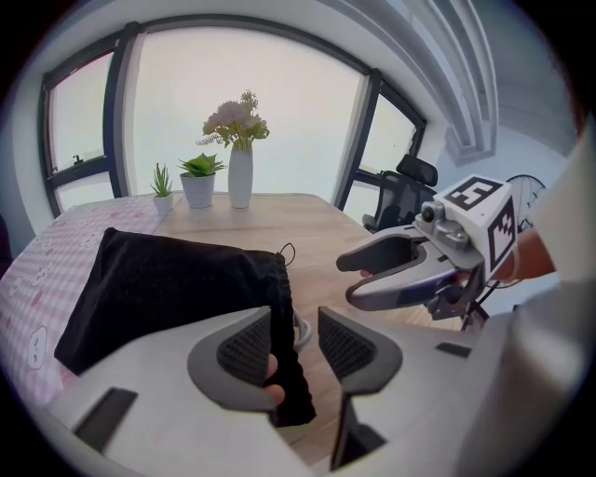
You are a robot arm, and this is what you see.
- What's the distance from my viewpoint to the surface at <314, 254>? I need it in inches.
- 12.0 in
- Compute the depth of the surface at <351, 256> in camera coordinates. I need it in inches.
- 6.5 in
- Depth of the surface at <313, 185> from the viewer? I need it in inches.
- 43.7 in
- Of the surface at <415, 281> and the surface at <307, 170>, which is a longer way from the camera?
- The surface at <307, 170>
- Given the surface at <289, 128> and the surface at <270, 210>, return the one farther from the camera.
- The surface at <289, 128>
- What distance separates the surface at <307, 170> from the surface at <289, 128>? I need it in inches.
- 13.4 in
